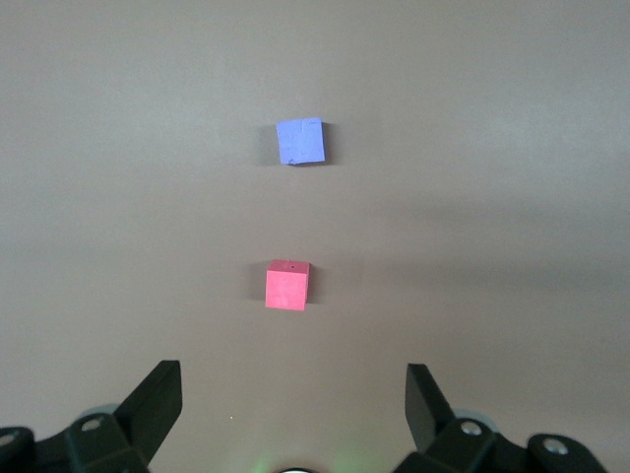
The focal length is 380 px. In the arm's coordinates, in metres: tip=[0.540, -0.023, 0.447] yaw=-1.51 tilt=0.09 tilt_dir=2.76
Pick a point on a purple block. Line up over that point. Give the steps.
Purple block: at (300, 141)
Where the gripper would land: (322, 232)
Error right in the picture: about -0.026 m
Error up in the picture: about 0.136 m
Picture right, in the arm's axes = (cos(yaw), sin(yaw)) = (cos(-1.51), sin(-1.51)) = (0.061, -0.998)
Picture up, in the arm's axes = (-sin(yaw), cos(yaw)) = (0.998, 0.061)
Move = error right * picture right + error up * picture up = -0.026 * (0.061, -0.998) + 0.136 * (0.998, 0.061) = (0.134, 0.034) m
New position = tip + move = (0.540, -0.023) + (0.134, 0.034) = (0.674, 0.011) m
Distance to move = sqrt(0.134^2 + 0.034^2) = 0.138 m
Lined up to begin with (within 0.02 m)? 0.138 >= 0.02, so no
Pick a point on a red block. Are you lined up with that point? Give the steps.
Red block: at (287, 284)
Where the gripper would land: (322, 232)
Error right in the picture: about -0.051 m
Error up in the picture: about -0.070 m
Picture right, in the arm's axes = (cos(yaw), sin(yaw)) = (cos(-1.51), sin(-1.51)) = (0.061, -0.998)
Picture up, in the arm's axes = (-sin(yaw), cos(yaw)) = (0.998, 0.061)
Move = error right * picture right + error up * picture up = -0.051 * (0.061, -0.998) + (-0.070) * (0.998, 0.061) = (-0.073, 0.047) m
New position = tip + move = (0.540, -0.023) + (-0.073, 0.047) = (0.467, 0.024) m
Distance to move = sqrt((-0.073)^2 + 0.047^2) = 0.087 m
Lined up (within 0.02 m)? 0.087 >= 0.02, so no
